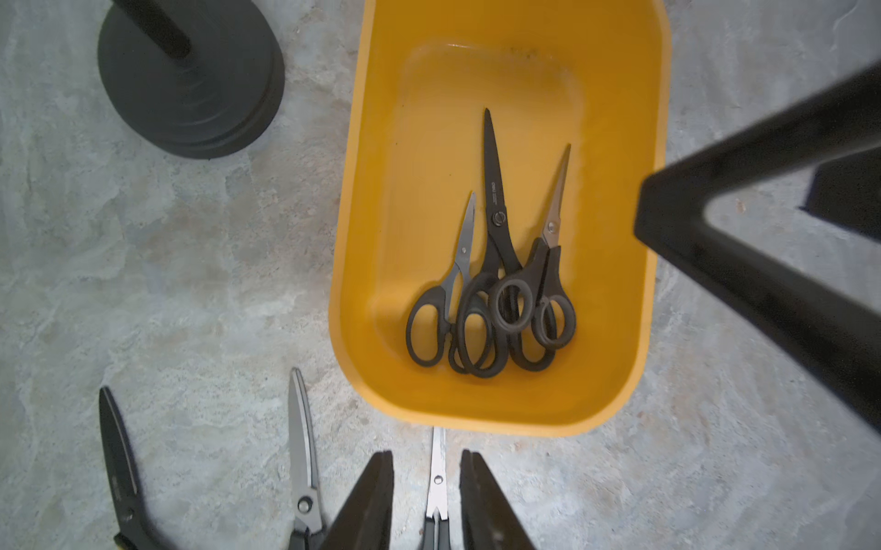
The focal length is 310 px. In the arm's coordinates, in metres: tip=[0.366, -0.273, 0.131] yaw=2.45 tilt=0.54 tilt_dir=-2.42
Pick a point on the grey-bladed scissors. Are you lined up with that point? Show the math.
Grey-bladed scissors: at (307, 484)
Spot straight below the gripper: (418, 377)
Offset right in the image ~ -0.071 m
Offset up in the image ~ -0.064 m
Image right, in the arm's axes = (cos(yaw), sin(yaw)) = (cos(2.45), sin(2.45)) = (-0.770, 0.638)
Image up, in the arm's axes = (-sin(yaw), cos(yaw)) = (-0.638, -0.770)
Move = offset right * image right + offset up * image up = -0.071 * (-0.770, 0.638) + (-0.064) * (-0.638, -0.770) = (0.096, 0.004) m
Goal = tip + move = (0.366, -0.273) + (0.096, 0.004) = (0.462, -0.269) m
Distance to move = sqrt(0.096**2 + 0.004**2) = 0.096 m
Lined up (within 0.02 m)? 0.096 >= 0.02, so no
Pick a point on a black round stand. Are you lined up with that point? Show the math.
Black round stand: at (191, 65)
Spot straight below the gripper: (418, 377)
Offset right in the image ~ -0.138 m
Offset up in the image ~ 0.182 m
Image right, in the arm's axes = (cos(yaw), sin(yaw)) = (cos(2.45), sin(2.45)) = (-0.770, 0.638)
Image up, in the arm's axes = (-sin(yaw), cos(yaw)) = (-0.638, -0.770)
Move = offset right * image right + offset up * image up = -0.138 * (-0.770, 0.638) + 0.182 * (-0.638, -0.770) = (-0.010, -0.228) m
Goal = tip + move = (0.366, -0.273) + (-0.010, -0.228) = (0.356, -0.501) m
Distance to move = sqrt((-0.010)**2 + (-0.228)**2) = 0.228 m
Lined up (within 0.02 m)? 0.228 >= 0.02, so no
